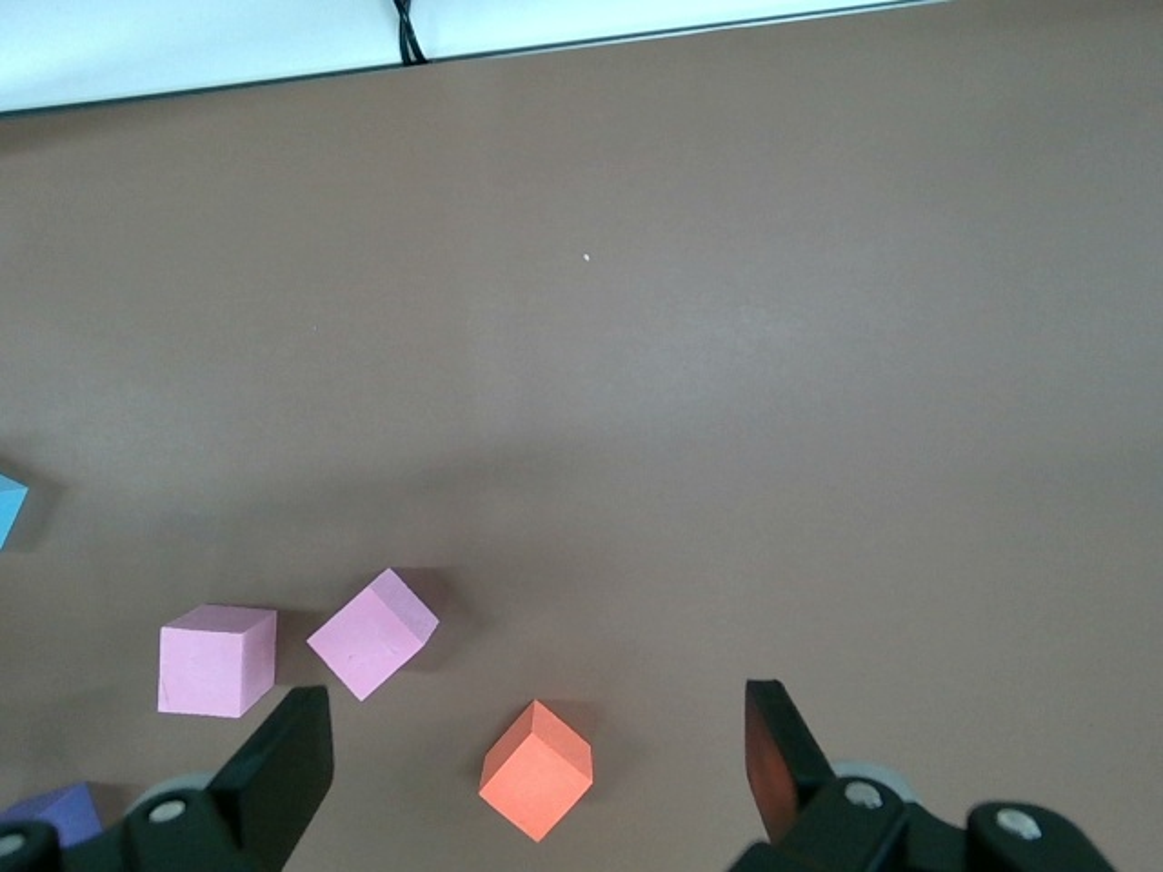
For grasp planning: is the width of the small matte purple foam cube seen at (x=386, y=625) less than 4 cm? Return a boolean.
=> false
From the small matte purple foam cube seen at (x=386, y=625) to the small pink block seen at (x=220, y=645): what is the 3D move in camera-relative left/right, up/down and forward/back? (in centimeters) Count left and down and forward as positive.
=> +12, +2, +0
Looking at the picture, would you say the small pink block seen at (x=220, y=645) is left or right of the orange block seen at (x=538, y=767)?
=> left
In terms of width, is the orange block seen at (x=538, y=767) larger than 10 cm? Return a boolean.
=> false
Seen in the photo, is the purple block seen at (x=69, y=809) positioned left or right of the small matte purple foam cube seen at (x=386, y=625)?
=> left
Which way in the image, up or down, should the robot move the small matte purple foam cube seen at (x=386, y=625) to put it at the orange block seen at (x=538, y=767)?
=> down
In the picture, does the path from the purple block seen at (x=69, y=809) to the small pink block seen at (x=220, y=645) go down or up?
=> up
